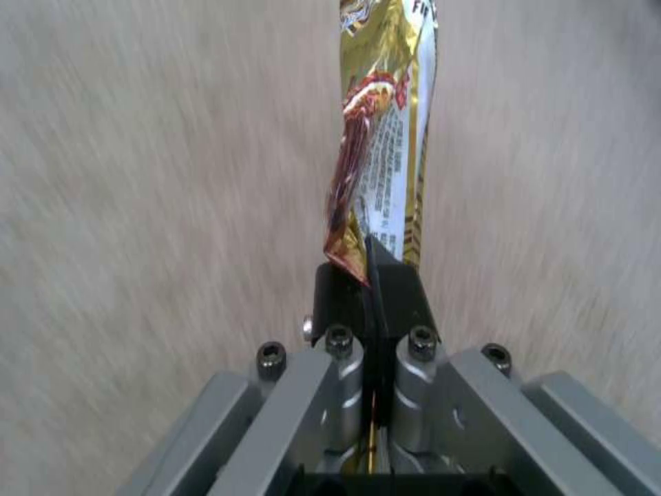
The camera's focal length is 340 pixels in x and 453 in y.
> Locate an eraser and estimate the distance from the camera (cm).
Eraser not found
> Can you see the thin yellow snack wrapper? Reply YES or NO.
YES
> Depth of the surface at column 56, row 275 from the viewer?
14 centimetres
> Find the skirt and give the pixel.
Can't see any skirt
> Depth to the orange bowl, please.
Not found
